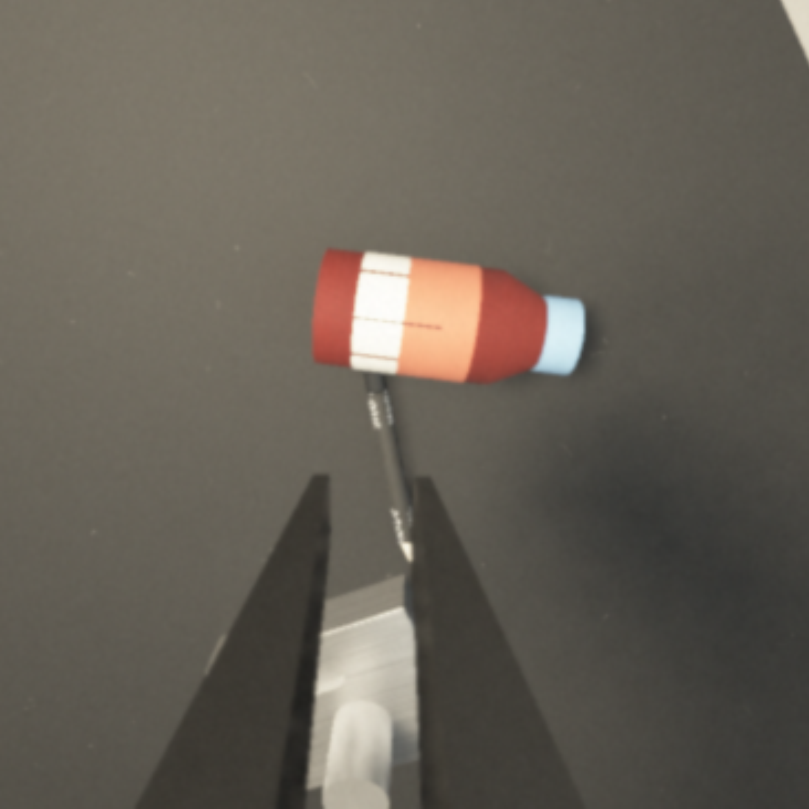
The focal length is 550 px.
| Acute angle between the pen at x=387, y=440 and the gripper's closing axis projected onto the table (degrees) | 77 |
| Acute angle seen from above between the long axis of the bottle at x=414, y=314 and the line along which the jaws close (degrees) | 5 |
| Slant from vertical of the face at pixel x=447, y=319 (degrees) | 75 |
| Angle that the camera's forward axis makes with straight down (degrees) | 21 |
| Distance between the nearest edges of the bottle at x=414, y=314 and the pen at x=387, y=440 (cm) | 0.9 |
